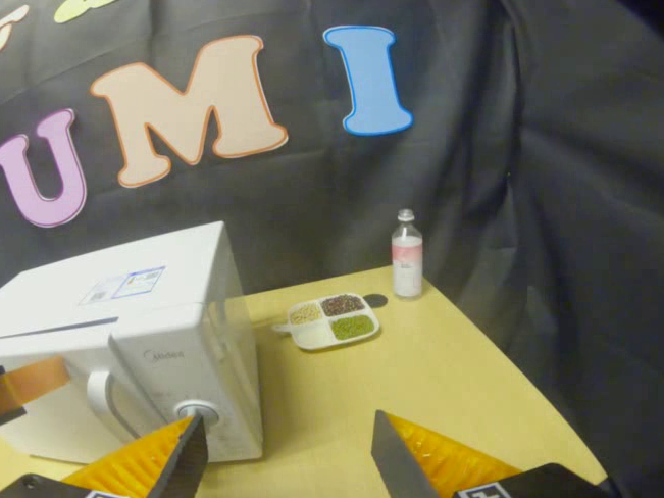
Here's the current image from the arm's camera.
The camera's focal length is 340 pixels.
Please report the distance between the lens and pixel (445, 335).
51 cm.
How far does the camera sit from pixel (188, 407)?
24 cm.
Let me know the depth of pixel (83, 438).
22 cm.
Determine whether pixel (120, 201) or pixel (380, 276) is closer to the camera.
Pixel (120, 201).
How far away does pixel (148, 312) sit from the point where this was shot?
23 cm.
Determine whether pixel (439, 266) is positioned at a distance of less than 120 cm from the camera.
Yes.
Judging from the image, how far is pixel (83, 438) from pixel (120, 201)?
55 cm.
